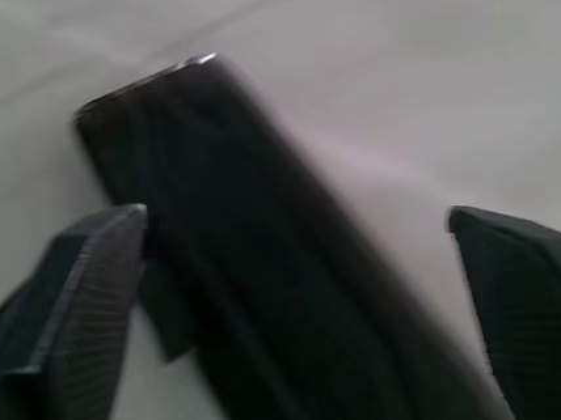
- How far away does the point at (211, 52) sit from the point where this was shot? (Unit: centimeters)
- The camera is 27.8 centimeters from the point at (211, 52).
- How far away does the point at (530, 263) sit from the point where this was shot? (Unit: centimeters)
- The camera is 7.8 centimeters from the point at (530, 263).
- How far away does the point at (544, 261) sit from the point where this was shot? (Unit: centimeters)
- The camera is 7.6 centimeters from the point at (544, 261).
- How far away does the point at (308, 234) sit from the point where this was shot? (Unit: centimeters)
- The camera is 19.9 centimeters from the point at (308, 234).
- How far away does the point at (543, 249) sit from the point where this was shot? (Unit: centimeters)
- The camera is 7.7 centimeters from the point at (543, 249).
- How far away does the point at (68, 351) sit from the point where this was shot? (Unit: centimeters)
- The camera is 6.1 centimeters from the point at (68, 351).
